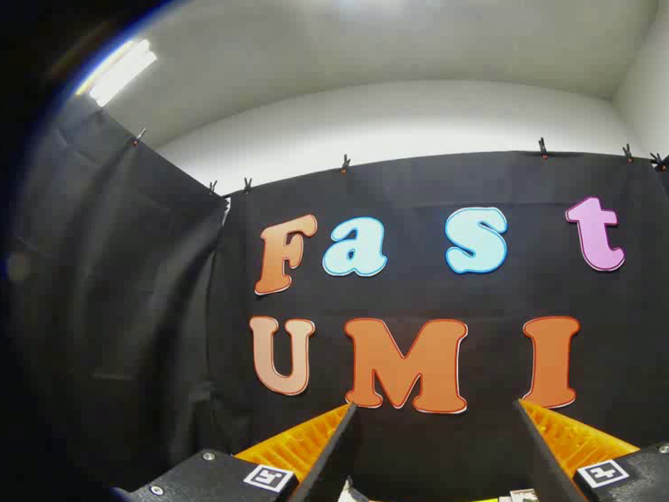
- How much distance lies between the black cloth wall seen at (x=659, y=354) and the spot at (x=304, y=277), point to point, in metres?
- 1.147 m
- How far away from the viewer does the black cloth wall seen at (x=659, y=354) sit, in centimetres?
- 35.3 cm
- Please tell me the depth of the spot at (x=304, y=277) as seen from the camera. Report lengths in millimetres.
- 1023 mm
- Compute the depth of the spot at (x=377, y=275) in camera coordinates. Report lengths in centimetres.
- 87.5 cm
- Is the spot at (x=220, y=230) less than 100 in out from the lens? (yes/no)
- yes
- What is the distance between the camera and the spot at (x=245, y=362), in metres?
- 1.047 m
